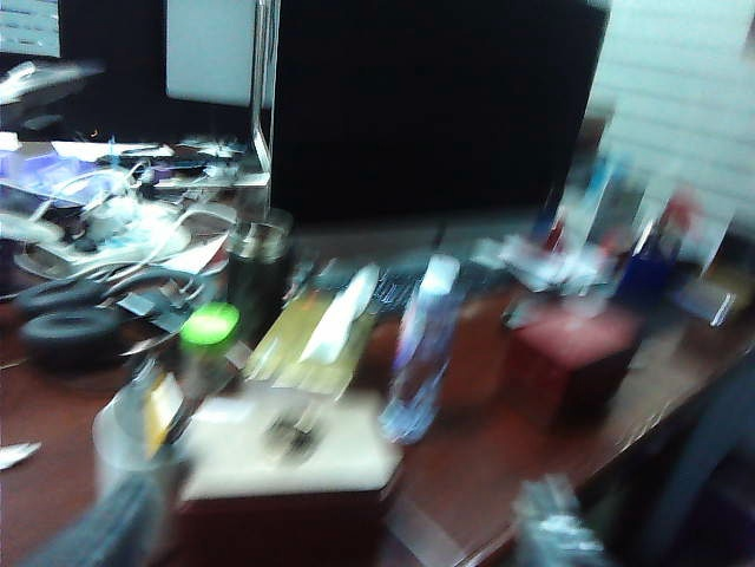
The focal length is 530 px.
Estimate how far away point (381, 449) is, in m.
0.44
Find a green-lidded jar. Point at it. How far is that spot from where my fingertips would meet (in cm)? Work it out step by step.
Where the fingertips would meet: at (334, 490), depth ≈ 9.6 cm
Green-lidded jar: at (208, 325), depth ≈ 59.1 cm
Forward = object depth − fingertip depth = 59.1 − 9.6 = 49.5 cm
Right of the fingertips ≈ -18.5 cm
Down from the fingertips ≈ 1.1 cm
Straight-line distance = √(forward² + right² + down²) = √(49.5² + (-18.5)² + 1.1²) = 52.9 cm
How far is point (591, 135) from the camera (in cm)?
132.1
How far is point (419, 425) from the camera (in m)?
0.59
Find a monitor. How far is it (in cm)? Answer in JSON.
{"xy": [424, 106], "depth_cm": 79.7}
